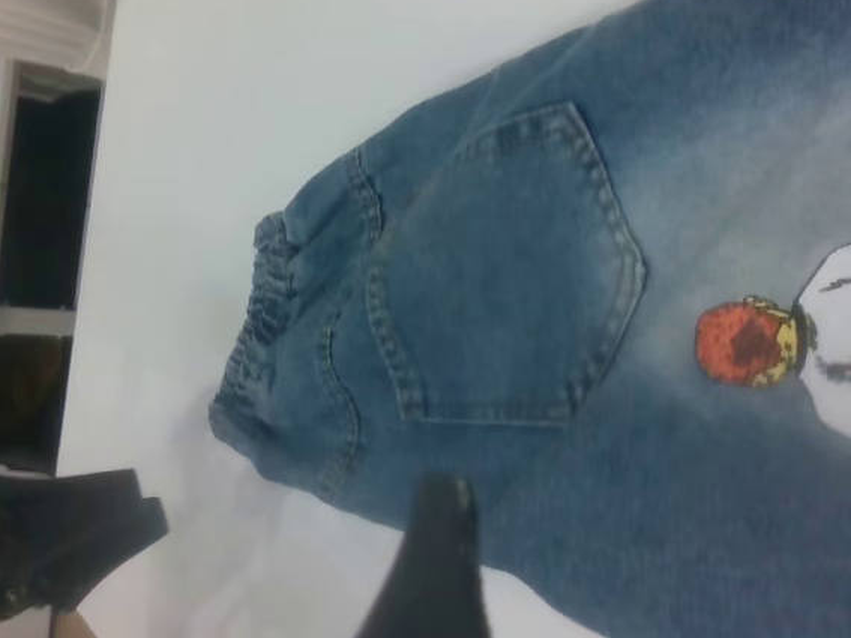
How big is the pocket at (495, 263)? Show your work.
Physical size ≈ 12.0 cm
Endpoints: (458, 153), (551, 423)
Apparent size = √((551 − 458)² + (423 − 153)²) = 286 px
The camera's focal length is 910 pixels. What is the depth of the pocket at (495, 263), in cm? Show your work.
Depth = focal length × physical size / apparent size = 910 × 12.0 / 286 = 38.2 cm
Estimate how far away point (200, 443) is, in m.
0.621
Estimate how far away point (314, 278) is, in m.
0.490
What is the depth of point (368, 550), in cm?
45.3
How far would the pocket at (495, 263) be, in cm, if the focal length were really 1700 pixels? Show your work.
Depth = focal length × physical size / apparent size = 1700 × 12.0 / 286 = 71.3 cm
